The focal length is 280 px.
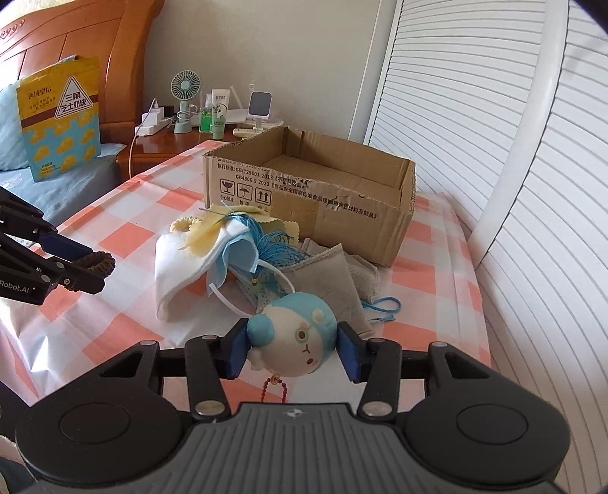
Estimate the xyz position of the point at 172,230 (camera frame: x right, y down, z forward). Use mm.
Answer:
(-139, -33, 297)

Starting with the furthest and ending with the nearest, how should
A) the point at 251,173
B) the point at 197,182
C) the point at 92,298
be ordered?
the point at 197,182
the point at 251,173
the point at 92,298

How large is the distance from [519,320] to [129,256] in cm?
49.9

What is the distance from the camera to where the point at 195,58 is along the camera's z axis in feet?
2.56

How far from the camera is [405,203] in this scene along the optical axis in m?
0.35

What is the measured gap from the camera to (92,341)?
7.21 inches

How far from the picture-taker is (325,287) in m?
0.22

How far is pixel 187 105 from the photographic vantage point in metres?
0.75

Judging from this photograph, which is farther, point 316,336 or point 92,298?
point 92,298

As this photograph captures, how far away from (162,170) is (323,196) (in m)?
0.30

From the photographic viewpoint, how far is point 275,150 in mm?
488

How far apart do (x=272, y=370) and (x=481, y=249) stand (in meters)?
0.41

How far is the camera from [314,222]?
307 millimetres

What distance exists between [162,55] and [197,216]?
88.2 centimetres

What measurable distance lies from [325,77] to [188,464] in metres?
1.11

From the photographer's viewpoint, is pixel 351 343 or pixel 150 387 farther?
pixel 351 343

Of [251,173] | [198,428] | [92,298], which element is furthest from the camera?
[251,173]

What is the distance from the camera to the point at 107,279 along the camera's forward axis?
9.42 inches

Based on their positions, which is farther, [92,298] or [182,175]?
[182,175]

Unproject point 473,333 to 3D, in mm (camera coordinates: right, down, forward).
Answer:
(185, 76, 248)

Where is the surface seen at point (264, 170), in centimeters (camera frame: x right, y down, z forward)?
(-3.4, -9.6, 29.1)

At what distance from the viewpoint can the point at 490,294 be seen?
36.1 cm

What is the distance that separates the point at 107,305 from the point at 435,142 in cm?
69.4
